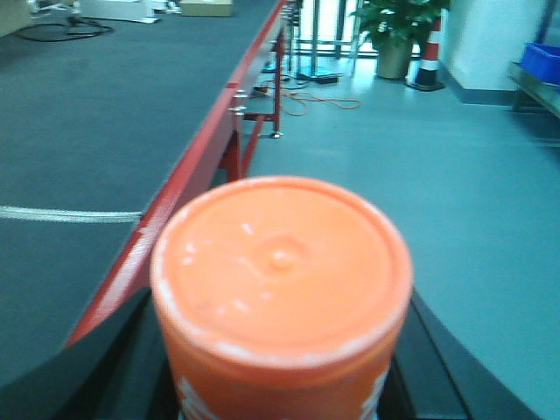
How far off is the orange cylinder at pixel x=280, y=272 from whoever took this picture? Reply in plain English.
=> From the lens, the orange cylinder at pixel x=280, y=272 is about 8.3cm away.
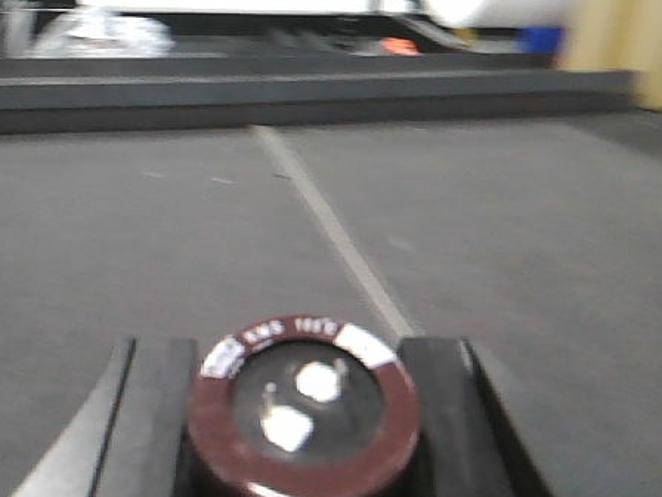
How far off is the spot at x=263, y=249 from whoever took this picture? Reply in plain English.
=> From the lens, the spot at x=263, y=249 is about 82.1cm away.
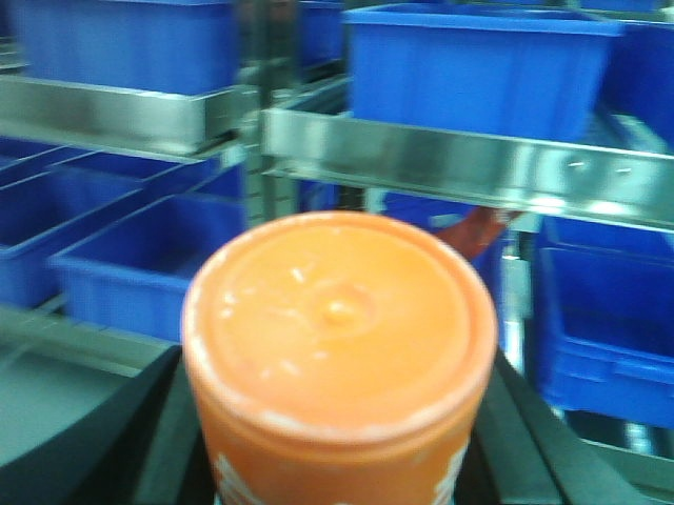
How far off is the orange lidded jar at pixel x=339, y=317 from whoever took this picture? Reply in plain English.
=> From the lens, the orange lidded jar at pixel x=339, y=317 is about 8.4cm away.
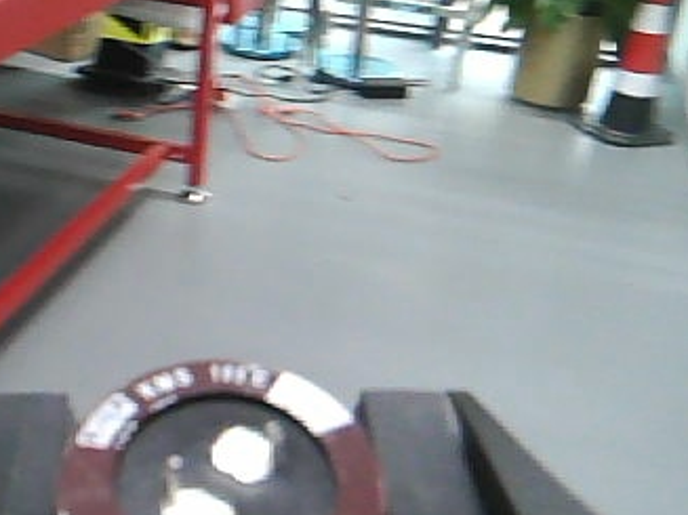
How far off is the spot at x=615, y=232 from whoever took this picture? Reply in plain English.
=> From the lens, the spot at x=615, y=232 is about 273.4cm away.
